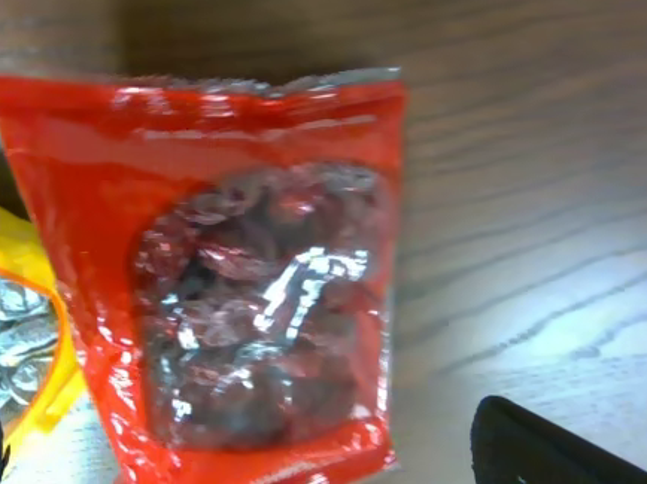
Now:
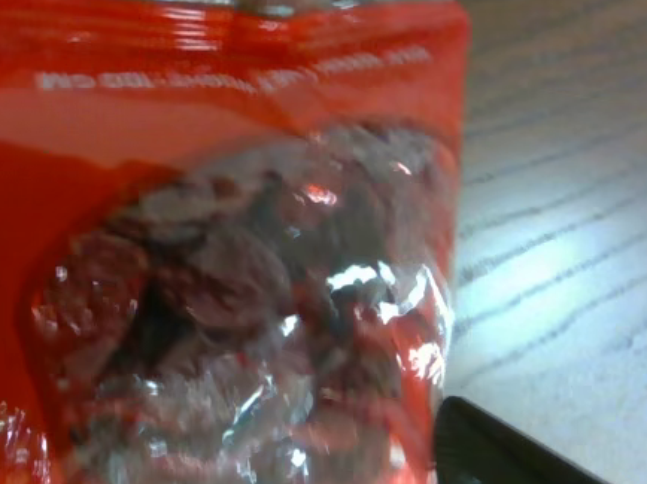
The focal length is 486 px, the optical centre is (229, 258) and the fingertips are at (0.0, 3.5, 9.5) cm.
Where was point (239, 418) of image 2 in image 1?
[243, 341]
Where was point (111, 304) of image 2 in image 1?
[172, 258]
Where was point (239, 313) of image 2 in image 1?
[245, 271]
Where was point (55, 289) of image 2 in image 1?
[145, 247]
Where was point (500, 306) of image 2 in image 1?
[472, 308]
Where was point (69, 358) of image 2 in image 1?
[148, 289]
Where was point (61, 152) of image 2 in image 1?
[153, 171]
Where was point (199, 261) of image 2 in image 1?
[222, 237]
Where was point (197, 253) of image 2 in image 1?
[222, 232]
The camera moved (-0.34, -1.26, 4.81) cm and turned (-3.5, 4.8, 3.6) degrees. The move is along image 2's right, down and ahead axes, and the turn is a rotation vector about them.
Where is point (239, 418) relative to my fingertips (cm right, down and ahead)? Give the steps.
Same point in image 1: (243, 341)
Lens distortion: small
Corrected for the turn = (243, 341) rotated by (3.5, -4.8, -3.6) degrees = (207, 311)
Shift in y = 311 - 418 = -107 px
Pixels from centre = 311 - 258 = 53 px
Depth = (focal length * move down - pixels from centre * move ahead) / shift = (486 * (-1.26) - 53 * 4.81) / (-107) = (-612.36 - 254.93) / (-107) = -867.29 / (-107) = 8.1 cm
Right of the camera = (x - centre x) * depth / focal length = (239 - 229) * 8.1 / 486 = 0.2 cm
Down from the camera = (y - centre y) * depth / focal length = (418 - 258) * 8.1 / 486 = 2.7 cm
From the fingertips = (right, down, depth) - fingertips = (0.2, 2.7, 8.1) - (0.0, 3.5, 9.5) = (0.2, -0.8, -1.4) cm
Between the fingers? maybe
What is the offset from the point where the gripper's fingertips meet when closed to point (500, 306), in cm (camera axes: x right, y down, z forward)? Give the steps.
Same point in image 1: (472, 308)
Lens distortion: small
Corrected for the turn = (472, 308) rotated by (3.5, -4.8, -3.6) degrees = (424, 263)
Shift in x = 424 - 500 = -76 px
Pixels from centre = 424 - 229 = 195 px
Depth = (focal length * move right - pixels from centre * move ahead) / shift = (486 * (-0.34) - 195 * 4.81) / (-76) = (-165.24 - 937.95) / (-76) = -1103.19 / (-76) = 14.5 cm
Right of the camera = (x - centre x) * depth / focal length = (500 - 229) * 14.5 / 486 = 8.1 cm
Down from the camera = (y - centre y) * depth / focal length = (306 - 258) * 14.5 / 486 = 1.4 cm
From the fingertips = (right, down, depth) - fingertips = (8.1, 1.4, 14.5) - (0.0, 3.5, 9.5) = (8.1, -2.1, 5.0) cm
Between the fingers? no
